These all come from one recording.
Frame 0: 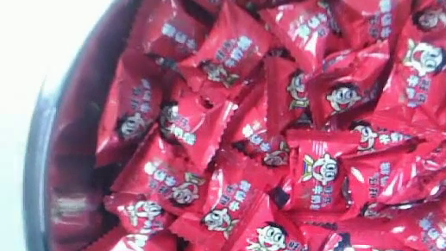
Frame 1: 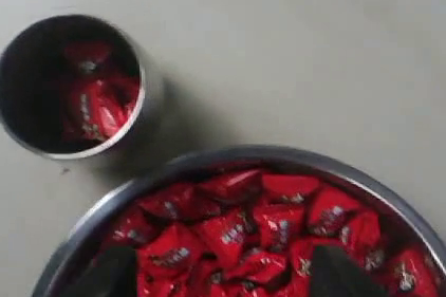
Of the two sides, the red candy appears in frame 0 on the left.
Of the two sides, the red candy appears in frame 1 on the right.
